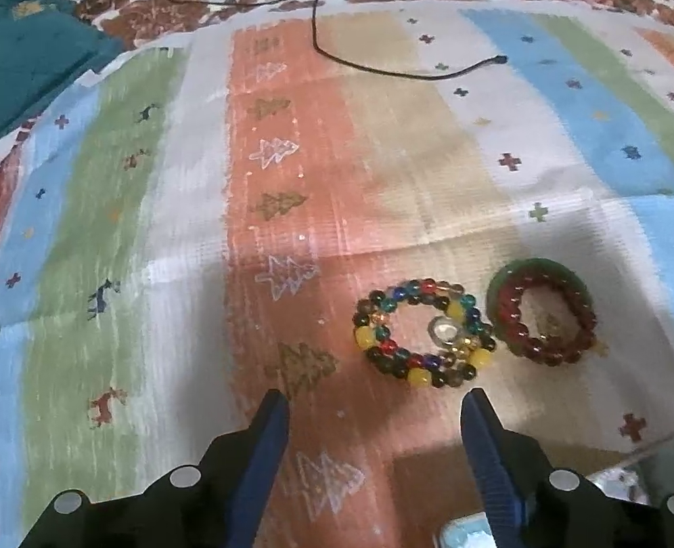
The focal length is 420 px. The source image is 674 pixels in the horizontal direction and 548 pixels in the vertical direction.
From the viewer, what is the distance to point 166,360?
24.8cm

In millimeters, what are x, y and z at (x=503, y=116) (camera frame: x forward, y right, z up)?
(352, 154, 151)

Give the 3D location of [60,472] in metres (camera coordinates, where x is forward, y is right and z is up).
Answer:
(0.211, -0.190, -0.128)

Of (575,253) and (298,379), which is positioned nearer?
(298,379)

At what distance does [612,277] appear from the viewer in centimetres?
25.3

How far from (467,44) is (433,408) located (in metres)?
0.426

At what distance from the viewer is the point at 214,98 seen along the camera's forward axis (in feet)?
1.312

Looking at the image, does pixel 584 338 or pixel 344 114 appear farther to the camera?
pixel 344 114

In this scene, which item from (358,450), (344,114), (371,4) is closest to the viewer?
(358,450)

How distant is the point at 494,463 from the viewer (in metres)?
0.081

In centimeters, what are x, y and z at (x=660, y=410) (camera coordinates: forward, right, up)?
(19.7, 20.5, -8.5)

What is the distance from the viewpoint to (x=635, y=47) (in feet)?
1.499

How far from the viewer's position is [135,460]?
0.214m

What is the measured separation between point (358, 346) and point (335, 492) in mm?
87

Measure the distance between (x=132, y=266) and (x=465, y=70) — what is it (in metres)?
0.373

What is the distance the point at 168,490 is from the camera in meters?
0.071

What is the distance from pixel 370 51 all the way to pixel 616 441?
0.445 meters

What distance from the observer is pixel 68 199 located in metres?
0.350

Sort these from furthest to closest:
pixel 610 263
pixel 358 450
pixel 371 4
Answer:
1. pixel 371 4
2. pixel 610 263
3. pixel 358 450

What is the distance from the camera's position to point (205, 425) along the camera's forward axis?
222 millimetres

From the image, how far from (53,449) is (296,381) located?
184mm

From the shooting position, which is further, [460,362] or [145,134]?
[145,134]

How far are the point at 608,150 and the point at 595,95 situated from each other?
0.340 ft
